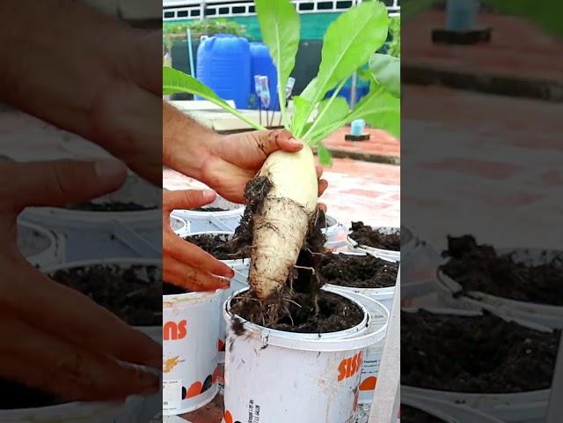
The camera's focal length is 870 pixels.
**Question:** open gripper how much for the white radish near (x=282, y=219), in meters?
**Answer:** 0.07

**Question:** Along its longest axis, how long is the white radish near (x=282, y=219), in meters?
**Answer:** 0.20

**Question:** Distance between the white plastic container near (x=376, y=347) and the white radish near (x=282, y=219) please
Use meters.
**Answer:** 0.26

